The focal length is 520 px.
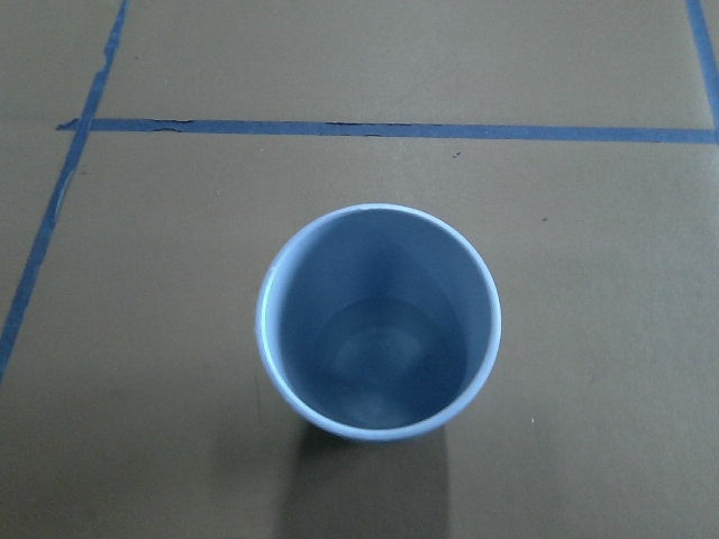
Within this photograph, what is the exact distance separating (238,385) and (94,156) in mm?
180

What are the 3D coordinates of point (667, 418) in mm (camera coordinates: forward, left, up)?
(247, -146, -72)

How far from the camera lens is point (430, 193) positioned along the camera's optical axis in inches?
11.96

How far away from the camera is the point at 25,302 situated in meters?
0.289

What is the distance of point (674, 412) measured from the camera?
0.248 meters

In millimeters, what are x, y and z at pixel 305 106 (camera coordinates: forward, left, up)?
(335, 36, 105)

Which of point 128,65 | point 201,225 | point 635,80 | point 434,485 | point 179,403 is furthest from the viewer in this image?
point 128,65

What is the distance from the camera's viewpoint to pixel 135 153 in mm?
327

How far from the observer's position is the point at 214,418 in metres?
0.259

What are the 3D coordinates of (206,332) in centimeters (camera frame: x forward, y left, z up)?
(27.7, 8.2, -3.5)

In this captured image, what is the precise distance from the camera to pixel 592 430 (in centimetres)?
24.7

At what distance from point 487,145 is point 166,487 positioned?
10.05 inches

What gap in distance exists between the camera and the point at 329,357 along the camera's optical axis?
0.252 metres

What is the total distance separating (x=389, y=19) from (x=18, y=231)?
0.275m

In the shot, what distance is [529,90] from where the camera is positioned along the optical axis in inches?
13.00

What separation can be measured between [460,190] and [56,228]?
240 millimetres

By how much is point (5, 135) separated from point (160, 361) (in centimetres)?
19.9

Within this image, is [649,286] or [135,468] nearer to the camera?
[135,468]

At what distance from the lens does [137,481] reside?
0.248 metres

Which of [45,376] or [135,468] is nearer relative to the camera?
[135,468]

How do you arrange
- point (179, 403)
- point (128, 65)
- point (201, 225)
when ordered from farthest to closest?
1. point (128, 65)
2. point (201, 225)
3. point (179, 403)

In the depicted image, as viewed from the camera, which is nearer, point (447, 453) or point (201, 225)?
point (447, 453)
